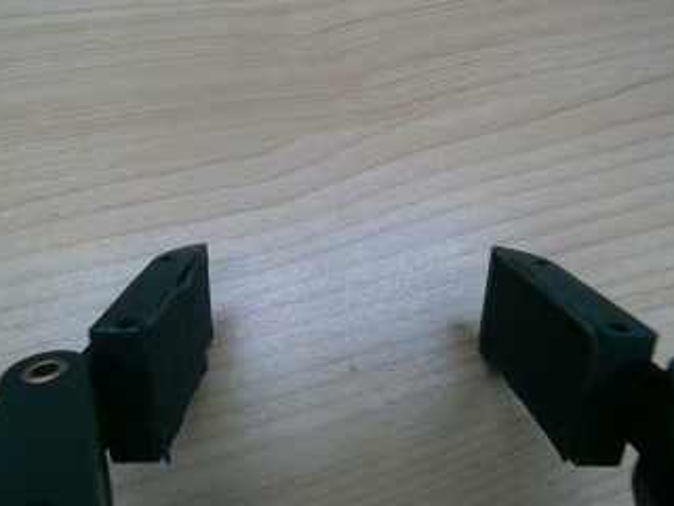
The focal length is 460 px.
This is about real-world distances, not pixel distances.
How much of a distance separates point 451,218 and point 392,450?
0.206ft

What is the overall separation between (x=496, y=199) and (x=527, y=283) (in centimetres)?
5.7

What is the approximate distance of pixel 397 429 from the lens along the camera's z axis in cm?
10.0

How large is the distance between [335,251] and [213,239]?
3.3cm

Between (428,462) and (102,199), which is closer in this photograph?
(428,462)

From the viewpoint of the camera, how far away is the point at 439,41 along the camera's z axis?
166 millimetres

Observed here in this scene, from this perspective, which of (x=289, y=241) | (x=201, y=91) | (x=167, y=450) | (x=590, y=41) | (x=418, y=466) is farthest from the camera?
(x=590, y=41)

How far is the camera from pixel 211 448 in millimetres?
95

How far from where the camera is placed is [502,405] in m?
0.104

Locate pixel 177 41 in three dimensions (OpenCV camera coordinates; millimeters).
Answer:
(-57, -75, 158)

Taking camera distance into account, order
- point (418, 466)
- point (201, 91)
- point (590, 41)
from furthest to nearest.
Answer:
point (590, 41) → point (201, 91) → point (418, 466)

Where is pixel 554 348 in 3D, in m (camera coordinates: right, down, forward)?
(0.034, 0.015, 0.074)

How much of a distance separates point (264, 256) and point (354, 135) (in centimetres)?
4.9

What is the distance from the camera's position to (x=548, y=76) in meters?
0.159

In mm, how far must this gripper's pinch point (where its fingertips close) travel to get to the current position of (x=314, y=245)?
14

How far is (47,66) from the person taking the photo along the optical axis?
148 mm

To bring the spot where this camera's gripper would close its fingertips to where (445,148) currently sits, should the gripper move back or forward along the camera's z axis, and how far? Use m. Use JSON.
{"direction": "forward", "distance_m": 0.026}

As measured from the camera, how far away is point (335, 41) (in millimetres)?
162

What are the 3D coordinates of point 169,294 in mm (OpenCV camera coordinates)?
(-27, 7, 71)

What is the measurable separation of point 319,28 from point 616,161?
0.352 feet

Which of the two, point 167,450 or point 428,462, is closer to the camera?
point 167,450

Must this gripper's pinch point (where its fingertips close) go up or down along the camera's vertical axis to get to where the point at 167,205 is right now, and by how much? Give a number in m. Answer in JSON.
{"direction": "up", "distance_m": 0.021}

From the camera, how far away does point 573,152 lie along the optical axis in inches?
5.62

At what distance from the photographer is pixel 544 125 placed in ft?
0.485

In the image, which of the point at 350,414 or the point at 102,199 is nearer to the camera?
the point at 350,414

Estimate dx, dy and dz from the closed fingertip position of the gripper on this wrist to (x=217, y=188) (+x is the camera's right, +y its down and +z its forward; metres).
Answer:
(-0.035, -0.026, 0.014)
